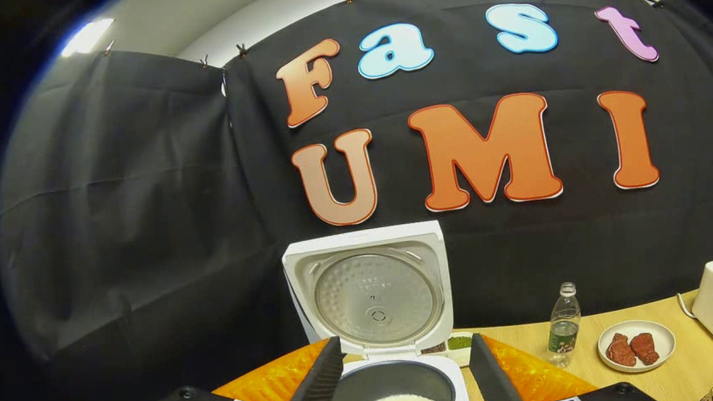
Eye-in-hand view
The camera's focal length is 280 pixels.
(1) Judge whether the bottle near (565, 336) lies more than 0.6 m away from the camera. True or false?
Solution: false
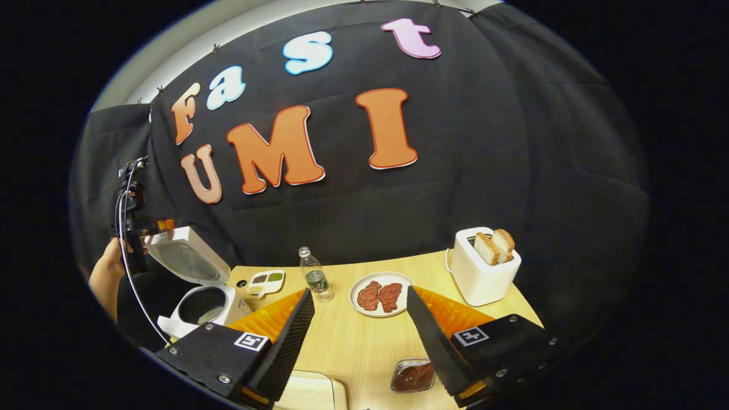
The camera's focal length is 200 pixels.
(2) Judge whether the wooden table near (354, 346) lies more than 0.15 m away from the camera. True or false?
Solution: true
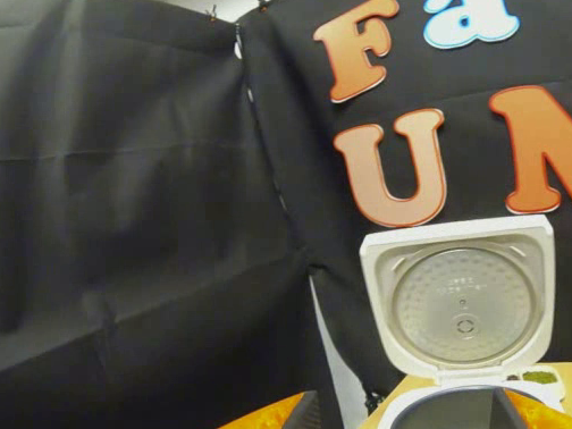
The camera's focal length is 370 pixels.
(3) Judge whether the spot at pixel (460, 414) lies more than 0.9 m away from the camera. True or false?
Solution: false
